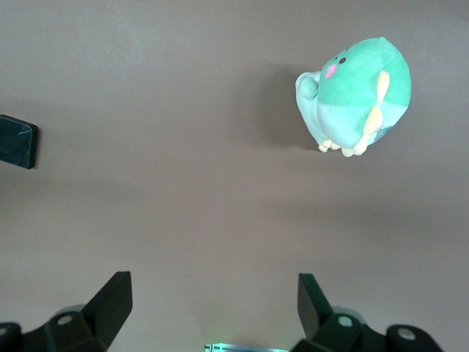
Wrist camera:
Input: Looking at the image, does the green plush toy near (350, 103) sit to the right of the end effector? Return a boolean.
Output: true
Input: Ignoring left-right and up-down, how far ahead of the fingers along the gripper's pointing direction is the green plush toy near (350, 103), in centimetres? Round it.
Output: 17 cm
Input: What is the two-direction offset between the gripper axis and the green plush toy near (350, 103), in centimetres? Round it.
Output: right by 14 cm, up by 12 cm
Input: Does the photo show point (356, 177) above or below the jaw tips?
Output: above
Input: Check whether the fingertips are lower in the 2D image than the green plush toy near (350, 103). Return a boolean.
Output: true
